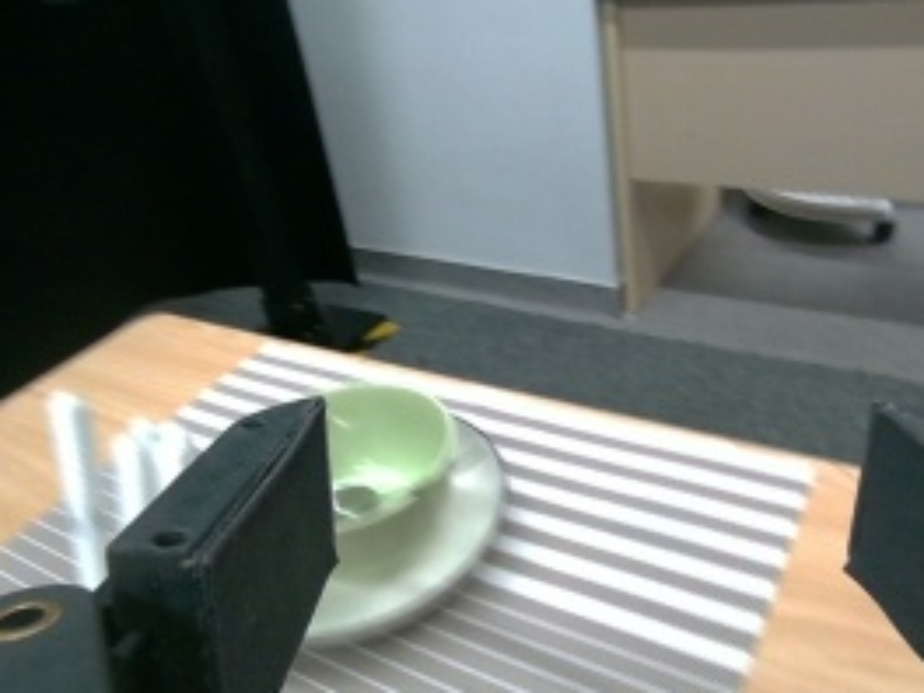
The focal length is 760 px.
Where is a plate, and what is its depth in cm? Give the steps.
Location: (439, 533)
Opposite edges: (343, 641), (496, 459)
Apparent size = √((496 - 343)² + (641 - 459)²) = 238 px
Actual size ≈ 13.2 cm
Depth = focal length × actual size / apparent size = 760 × 13.2 / 238 = 42.2 cm
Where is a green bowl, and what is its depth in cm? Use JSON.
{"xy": [390, 428], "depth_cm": 44.8}
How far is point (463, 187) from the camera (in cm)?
175.1
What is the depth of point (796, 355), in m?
1.509
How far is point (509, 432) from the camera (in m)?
0.507
